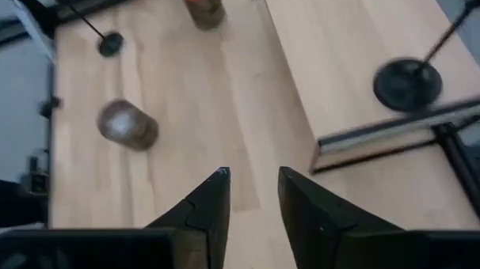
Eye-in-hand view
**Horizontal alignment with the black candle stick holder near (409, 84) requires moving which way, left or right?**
right

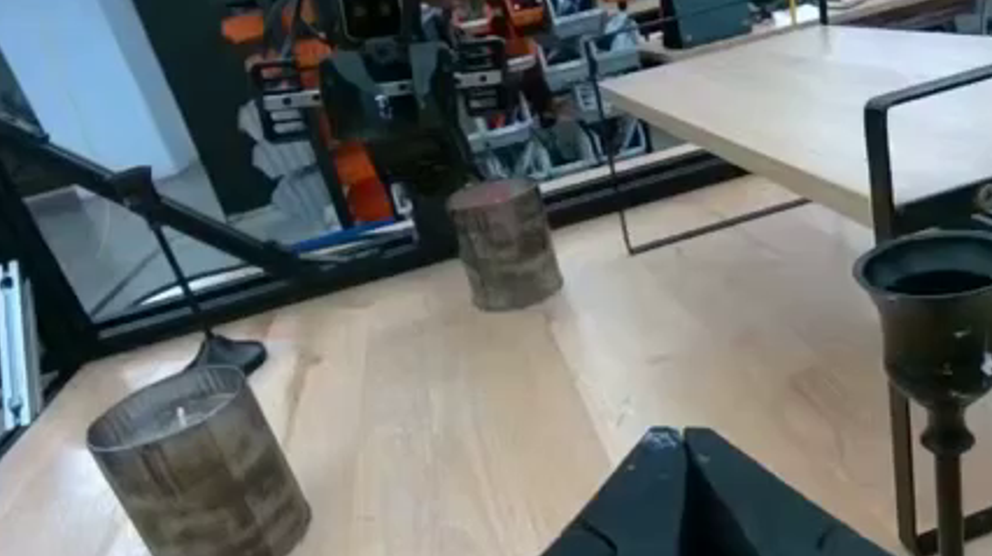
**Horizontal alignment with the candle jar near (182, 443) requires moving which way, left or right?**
left

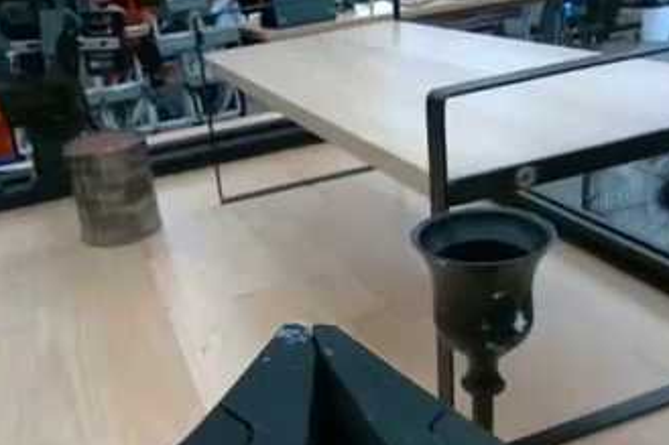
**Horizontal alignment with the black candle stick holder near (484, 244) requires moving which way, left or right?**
right

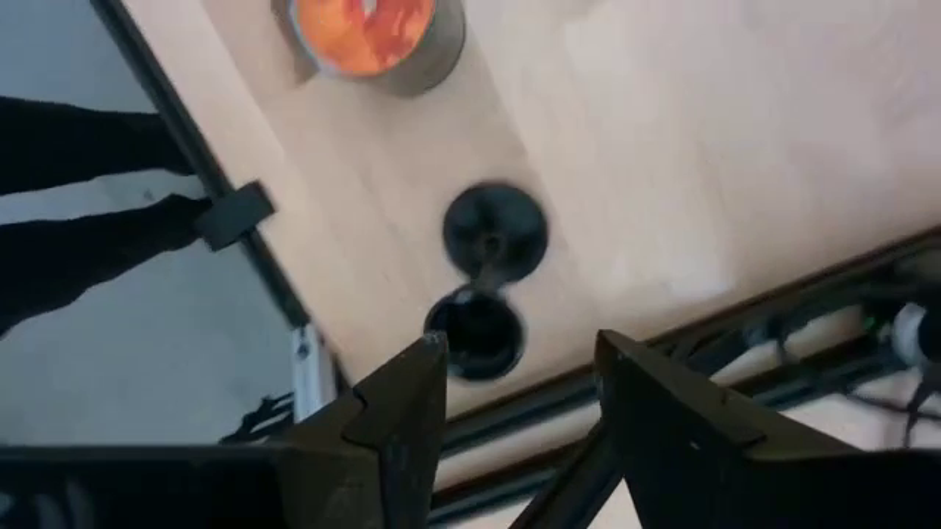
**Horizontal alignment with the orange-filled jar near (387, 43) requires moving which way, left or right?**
left

